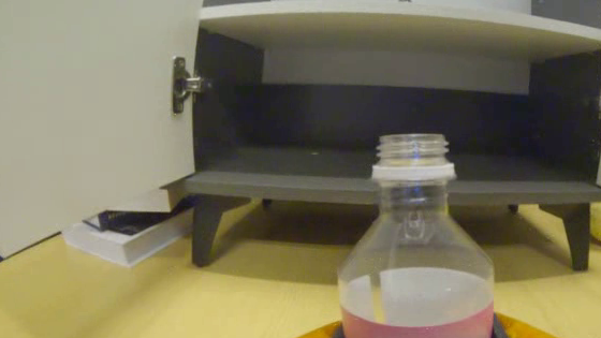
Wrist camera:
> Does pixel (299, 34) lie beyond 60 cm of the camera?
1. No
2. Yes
1. No
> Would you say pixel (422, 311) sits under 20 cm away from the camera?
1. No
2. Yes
2. Yes
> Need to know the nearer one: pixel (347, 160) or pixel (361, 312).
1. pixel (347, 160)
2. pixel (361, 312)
2. pixel (361, 312)
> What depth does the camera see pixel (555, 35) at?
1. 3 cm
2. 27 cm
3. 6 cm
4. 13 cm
2. 27 cm
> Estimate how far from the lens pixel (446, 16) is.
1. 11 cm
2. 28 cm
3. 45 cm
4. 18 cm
2. 28 cm
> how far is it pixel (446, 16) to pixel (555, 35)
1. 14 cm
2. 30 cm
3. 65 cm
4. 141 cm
1. 14 cm
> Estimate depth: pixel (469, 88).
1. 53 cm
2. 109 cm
1. 53 cm
